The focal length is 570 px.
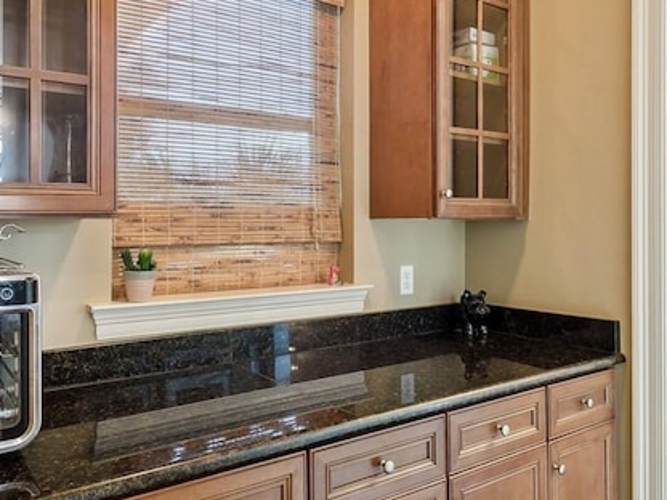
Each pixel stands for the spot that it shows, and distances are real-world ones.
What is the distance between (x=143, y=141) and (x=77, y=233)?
0.39 meters

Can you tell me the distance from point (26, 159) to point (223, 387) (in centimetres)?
81

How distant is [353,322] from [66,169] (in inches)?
49.9

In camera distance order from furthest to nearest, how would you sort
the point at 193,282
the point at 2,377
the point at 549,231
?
the point at 549,231 > the point at 193,282 > the point at 2,377

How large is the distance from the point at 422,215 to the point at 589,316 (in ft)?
2.40

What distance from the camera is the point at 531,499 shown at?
1.84 metres

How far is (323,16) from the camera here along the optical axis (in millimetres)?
2218

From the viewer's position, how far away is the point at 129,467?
1089 millimetres

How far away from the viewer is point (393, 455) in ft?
4.88

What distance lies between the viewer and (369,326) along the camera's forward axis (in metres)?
2.27

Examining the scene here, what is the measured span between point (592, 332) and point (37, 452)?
186cm

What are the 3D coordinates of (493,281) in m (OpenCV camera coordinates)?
(0.68, 0.13, 2.54)

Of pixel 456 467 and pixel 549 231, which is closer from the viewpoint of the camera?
pixel 456 467

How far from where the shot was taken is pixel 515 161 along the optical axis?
230 cm

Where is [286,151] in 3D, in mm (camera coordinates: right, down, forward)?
(-185, -381, 2156)

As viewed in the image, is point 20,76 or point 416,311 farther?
point 416,311

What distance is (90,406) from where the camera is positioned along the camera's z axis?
4.68 feet

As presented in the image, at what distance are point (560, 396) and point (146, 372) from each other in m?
1.30

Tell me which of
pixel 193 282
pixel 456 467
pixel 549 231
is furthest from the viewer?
pixel 549 231

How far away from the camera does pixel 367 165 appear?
7.45 feet

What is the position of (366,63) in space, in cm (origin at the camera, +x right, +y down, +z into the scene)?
(13, -75, 224)

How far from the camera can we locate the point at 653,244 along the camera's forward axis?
6.59 ft
